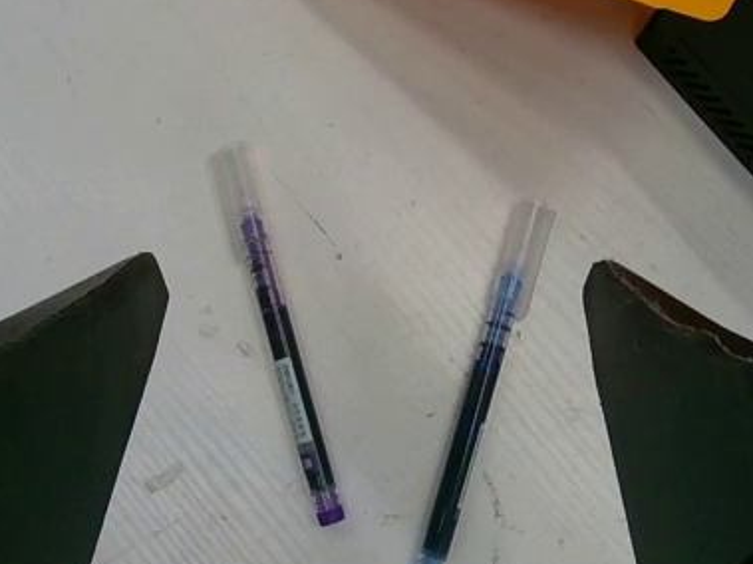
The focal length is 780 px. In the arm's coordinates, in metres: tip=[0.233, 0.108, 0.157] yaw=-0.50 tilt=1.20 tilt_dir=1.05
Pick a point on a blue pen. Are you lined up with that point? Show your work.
Blue pen: at (531, 221)
Where the gripper would land, going straight down: (370, 355)
Gap right in the picture ≈ 0.061 m
Gap up in the picture ≈ 0.051 m
Picture right, in the arm's axes = (cos(yaw), sin(yaw)) = (cos(-0.50), sin(-0.50)) = (0.878, -0.479)
Picture up, in the arm's axes = (-sin(yaw), cos(yaw)) = (0.479, 0.878)
Move = gap right × picture right + gap up × picture up = 0.061 × (0.878, -0.479) + 0.051 × (0.479, 0.878) = (0.078, 0.016) m
Goal = tip + move = (0.233, 0.108) + (0.078, 0.016) = (0.311, 0.124) m
Length of the move = √(0.078² + 0.016²) = 0.080 m
Lined up (within 0.02 m)? 0.080 ≥ 0.02, so no
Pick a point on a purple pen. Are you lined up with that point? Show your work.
Purple pen: at (235, 161)
Where the gripper would land, going straight down: (370, 355)
Gap right in the picture ≈ -0.054 m
Gap up in the picture ≈ 0.073 m
Picture right, in the arm's axes = (cos(yaw), sin(yaw)) = (cos(-0.50), sin(-0.50)) = (0.878, -0.479)
Picture up, in the arm's axes = (-sin(yaw), cos(yaw)) = (0.479, 0.878)
Move = gap right × picture right + gap up × picture up = -0.054 × (0.878, -0.479) + 0.073 × (0.479, 0.878) = (-0.012, 0.090) m
Goal = tip + move = (0.233, 0.108) + (-0.012, 0.090) = (0.221, 0.198) m
Length of the move = √((-0.012)² + 0.090²) = 0.091 m
Lined up (within 0.02 m)? 0.091 ≥ 0.02, so no
